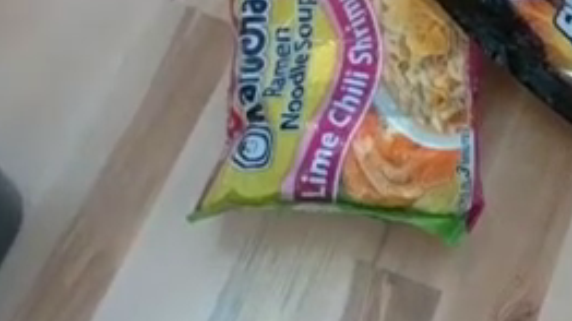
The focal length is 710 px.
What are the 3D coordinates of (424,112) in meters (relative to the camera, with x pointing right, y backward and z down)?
(0.056, -0.285, -0.020)

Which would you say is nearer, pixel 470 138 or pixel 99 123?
pixel 470 138

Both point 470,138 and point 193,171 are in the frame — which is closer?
point 470,138

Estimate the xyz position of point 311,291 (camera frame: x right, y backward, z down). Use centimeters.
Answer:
(1.1, -30.5, 5.6)

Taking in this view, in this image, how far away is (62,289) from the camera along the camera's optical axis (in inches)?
12.45

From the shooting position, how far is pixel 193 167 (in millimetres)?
333

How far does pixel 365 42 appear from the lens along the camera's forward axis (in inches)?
11.82

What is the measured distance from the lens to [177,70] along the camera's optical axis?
1.158ft

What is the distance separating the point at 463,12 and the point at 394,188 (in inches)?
3.35

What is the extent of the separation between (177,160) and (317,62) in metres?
0.08

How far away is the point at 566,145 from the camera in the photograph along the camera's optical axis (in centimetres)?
32.1

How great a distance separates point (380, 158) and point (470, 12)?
78mm

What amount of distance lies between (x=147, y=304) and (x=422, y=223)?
12.0 centimetres

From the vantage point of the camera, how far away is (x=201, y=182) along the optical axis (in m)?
0.33

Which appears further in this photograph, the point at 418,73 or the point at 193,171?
the point at 193,171

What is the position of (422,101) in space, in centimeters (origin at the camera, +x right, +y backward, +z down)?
(5.5, -28.7, -2.4)

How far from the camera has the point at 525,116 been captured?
12.93 inches

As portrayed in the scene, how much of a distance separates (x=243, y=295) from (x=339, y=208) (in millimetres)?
59

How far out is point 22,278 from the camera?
0.32 meters

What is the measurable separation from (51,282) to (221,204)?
0.08 meters

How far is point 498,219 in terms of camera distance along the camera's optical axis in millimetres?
310
